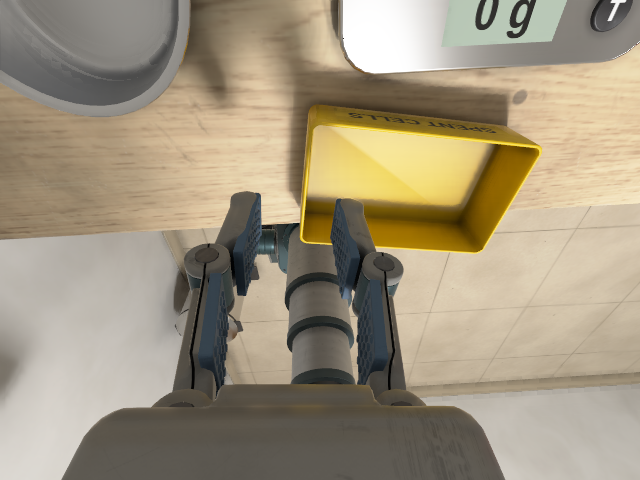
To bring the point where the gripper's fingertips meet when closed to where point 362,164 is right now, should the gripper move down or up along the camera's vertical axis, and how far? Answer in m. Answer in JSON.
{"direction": "up", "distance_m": 0.052}

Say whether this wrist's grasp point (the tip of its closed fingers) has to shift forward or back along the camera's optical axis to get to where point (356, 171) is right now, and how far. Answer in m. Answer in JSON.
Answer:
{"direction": "forward", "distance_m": 0.081}

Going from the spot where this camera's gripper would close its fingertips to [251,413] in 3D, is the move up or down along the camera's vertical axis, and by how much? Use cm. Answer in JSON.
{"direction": "down", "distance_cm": 3.4}

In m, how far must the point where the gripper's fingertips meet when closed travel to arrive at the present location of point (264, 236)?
0.862

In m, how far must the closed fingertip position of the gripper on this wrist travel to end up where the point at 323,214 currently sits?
0.104

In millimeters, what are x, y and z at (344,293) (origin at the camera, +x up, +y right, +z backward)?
(-22, 10, -120)

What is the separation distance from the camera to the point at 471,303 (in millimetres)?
1760

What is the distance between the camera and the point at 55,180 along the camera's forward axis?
0.213 m

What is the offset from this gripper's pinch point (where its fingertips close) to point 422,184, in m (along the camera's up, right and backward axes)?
(0.040, 0.090, -0.090)

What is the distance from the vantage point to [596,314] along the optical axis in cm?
188.7

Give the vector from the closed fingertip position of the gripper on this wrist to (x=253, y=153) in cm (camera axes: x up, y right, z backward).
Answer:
(5.8, -3.7, -7.1)

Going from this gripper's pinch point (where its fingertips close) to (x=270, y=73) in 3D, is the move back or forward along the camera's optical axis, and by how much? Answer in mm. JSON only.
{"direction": "forward", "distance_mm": 41}

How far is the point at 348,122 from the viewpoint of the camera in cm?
16.2

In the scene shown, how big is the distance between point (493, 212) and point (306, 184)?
0.452ft

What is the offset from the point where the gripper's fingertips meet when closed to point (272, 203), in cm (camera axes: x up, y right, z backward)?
(2.6, -2.7, -9.7)

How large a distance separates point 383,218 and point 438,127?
0.086 metres

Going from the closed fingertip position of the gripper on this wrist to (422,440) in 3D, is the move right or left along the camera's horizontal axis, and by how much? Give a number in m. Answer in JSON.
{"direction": "right", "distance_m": 0.028}

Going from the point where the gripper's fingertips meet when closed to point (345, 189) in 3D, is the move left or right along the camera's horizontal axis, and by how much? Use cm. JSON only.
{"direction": "right", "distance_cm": 3.0}

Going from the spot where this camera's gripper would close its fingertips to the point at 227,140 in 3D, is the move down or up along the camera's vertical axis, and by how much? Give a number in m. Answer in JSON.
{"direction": "up", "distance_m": 0.065}

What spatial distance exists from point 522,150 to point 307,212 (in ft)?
0.501
